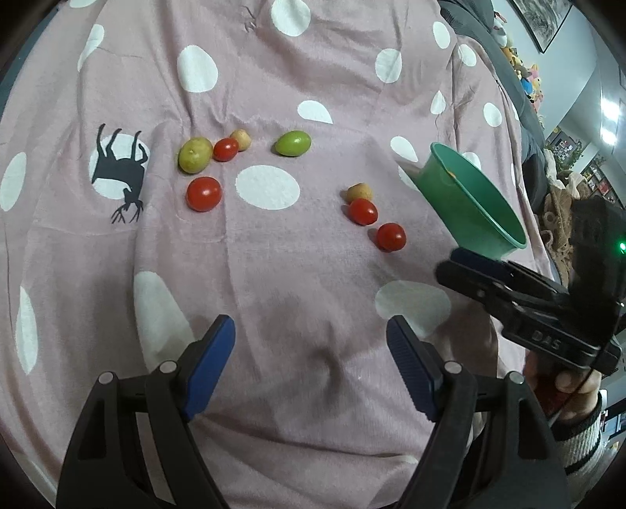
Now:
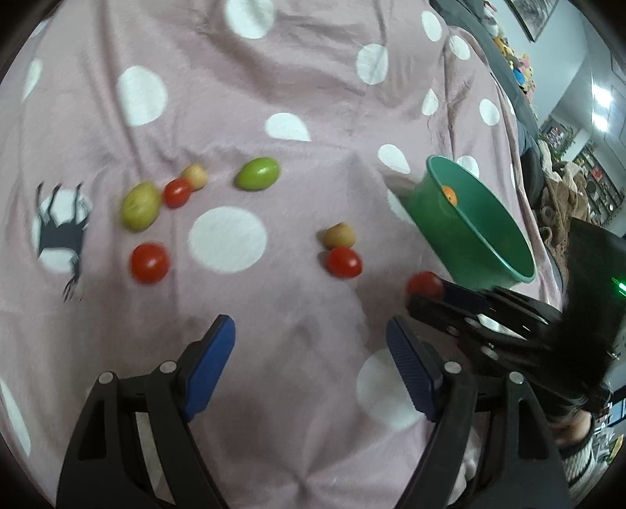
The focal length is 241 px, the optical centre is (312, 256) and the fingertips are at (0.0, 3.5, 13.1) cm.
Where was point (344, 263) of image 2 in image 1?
[363, 211]
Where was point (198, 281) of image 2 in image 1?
[243, 213]
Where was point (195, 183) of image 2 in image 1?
[241, 144]
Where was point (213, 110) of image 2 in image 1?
[256, 90]
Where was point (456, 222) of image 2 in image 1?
[455, 191]
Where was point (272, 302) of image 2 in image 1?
[304, 234]
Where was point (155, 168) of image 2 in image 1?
[207, 129]
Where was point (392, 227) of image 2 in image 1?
[402, 192]
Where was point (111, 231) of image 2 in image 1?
[168, 169]
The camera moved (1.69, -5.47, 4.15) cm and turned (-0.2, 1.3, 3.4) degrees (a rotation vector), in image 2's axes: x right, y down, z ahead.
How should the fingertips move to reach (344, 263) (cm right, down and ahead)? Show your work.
Match in image 1: (363, 211)
Lens distortion: small
With the camera's turn undone = (363, 211) rotated by (0.2, -1.3, -3.4) degrees = (355, 208)
Disparity in y = 208 - 263 = -55 px
Pixels from centre = 208 - 256 = -48 px
Depth = (focal length * move down - pixels from centre * move ahead) / disparity = (241 * (-5.47) - (-48) * 4.15) / (-55) = (-1318.27 - (-199.2)) / (-55) = -1119.07 / (-55) = 20.3 cm
Right of the camera = (x - centre x) * depth / focal length = (344 - 312) * 20.3 / 241 = 2.7 cm
Down from the camera = (y - centre y) * depth / focal length = (263 - 256) * 20.3 / 241 = 0.6 cm
Offset = (right, down, depth) - fingertips = (2.7, 0.6, 20.3) - (0.0, 3.5, 13.1) = (2.7, -2.9, 7.2) cm
Between the fingers? no
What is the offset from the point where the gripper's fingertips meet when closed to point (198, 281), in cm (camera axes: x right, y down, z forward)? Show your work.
Match in image 1: (243, 213)
Lens distortion: small
With the camera's turn undone = (243, 213) rotated by (0.2, -1.3, -3.4) degrees = (235, 216)
Disparity in y = 216 - 281 = -65 px
Pixels from centre = 216 - 256 = -40 px
Depth = (focal length * move down - pixels from centre * move ahead) / disparity = (241 * (-5.47) - (-40) * 4.15) / (-65) = (-1318.27 - (-166)) / (-65) = -1152.27 / (-65) = 17.7 cm
Right of the camera ≈ -9.2 cm
Down from the camera ≈ 2.0 cm
Offset = (right, down, depth) - fingertips = (-9.2, 2.0, 17.7) - (0.0, 3.5, 13.1) = (-9.2, -1.5, 4.6) cm
Between the fingers? no
